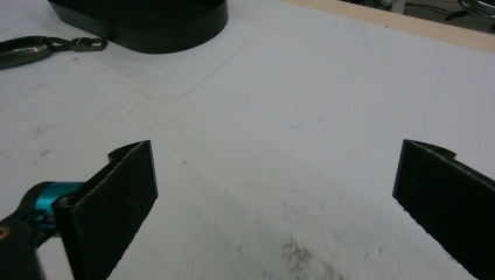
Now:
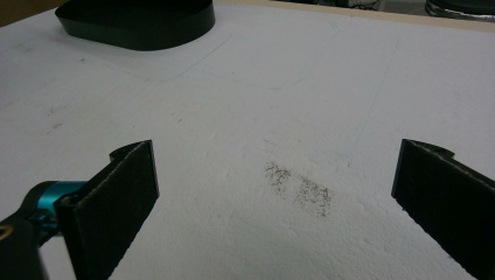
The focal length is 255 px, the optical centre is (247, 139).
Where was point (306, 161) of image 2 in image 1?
[330, 239]
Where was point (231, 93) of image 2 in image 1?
[245, 128]
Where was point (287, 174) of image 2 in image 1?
[308, 256]
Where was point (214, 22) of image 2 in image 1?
[226, 21]
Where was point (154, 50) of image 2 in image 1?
[157, 54]
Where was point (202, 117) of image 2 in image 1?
[210, 159]
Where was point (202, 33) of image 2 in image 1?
[213, 34]
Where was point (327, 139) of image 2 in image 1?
[355, 209]
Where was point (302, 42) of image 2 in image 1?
[329, 60]
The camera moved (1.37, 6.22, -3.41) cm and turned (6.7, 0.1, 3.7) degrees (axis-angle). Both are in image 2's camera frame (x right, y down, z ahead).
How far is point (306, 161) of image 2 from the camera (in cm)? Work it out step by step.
Same point in image 1: (330, 239)
Lens distortion: small
Without the rotation = (330, 239) rotated by (-6.7, -0.1, -3.7) degrees = (342, 269)
Shift in y = 269 - 161 = 108 px
Pixels from centre = 269 - 139 = 130 px
Depth = (focal length * move down - pixels from centre * move ahead) / shift = (255 * 6.22 - 130 * (-3.41)) / 108 = (1586.1 - (-443.3)) / 108 = 2029.4 / 108 = 18.8 cm
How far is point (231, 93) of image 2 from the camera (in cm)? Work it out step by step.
Same point in image 1: (245, 128)
Lens distortion: small
Without the rotation = (245, 128) rotated by (-6.7, -0.1, -3.7) degrees = (245, 158)
Shift in y = 158 - 93 = 65 px
Pixels from centre = 158 - 139 = 19 px
Depth = (focal length * move down - pixels from centre * move ahead) / shift = (255 * 6.22 - 19 * (-3.41)) / 65 = (1586.1 - (-64.79)) / 65 = 1650.89 / 65 = 25.4 cm
